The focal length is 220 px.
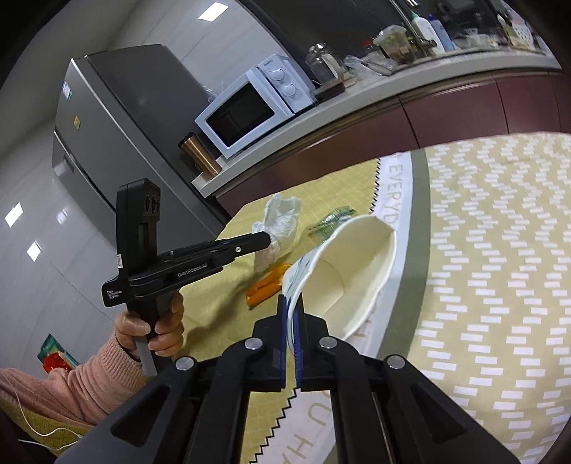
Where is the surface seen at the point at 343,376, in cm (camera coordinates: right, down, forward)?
(1.8, 4.2, 6.1)

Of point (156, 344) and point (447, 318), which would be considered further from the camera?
point (156, 344)

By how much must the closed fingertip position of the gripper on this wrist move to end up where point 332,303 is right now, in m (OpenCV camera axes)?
(0.033, 0.006, 0.029)

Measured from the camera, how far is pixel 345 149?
22.68 inches

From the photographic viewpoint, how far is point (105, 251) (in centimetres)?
115.0

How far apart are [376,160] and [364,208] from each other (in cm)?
9.9

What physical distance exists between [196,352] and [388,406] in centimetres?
25.0

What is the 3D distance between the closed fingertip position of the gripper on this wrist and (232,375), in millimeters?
70

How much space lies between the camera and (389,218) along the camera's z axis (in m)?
0.208

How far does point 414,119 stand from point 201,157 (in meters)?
0.749

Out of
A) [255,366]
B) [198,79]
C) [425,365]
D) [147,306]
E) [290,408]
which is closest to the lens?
[255,366]

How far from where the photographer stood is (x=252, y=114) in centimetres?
74.9

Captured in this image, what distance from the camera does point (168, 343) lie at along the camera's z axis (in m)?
0.187

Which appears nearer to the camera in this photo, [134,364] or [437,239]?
[437,239]

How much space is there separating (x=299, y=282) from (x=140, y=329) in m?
0.169

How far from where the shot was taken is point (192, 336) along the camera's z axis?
0.882ft

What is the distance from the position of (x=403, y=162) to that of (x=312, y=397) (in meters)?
0.283

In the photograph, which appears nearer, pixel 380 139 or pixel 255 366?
pixel 255 366

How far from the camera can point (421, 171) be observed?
0.715 ft

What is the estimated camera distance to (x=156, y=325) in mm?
183

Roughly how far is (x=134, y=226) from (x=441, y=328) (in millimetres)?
242

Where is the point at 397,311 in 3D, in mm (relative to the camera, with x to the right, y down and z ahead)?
(80, 46, 139)

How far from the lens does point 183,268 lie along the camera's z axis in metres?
0.161

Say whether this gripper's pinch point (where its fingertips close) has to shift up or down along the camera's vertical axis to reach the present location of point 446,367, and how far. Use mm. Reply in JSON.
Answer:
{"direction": "down", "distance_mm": 34}

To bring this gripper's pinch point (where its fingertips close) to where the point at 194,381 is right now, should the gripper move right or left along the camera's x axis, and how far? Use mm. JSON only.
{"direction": "left", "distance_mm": 34}

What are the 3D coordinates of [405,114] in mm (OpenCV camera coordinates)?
(326, -363, 452)

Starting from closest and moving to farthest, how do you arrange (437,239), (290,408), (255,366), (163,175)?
(255,366) < (290,408) < (437,239) < (163,175)
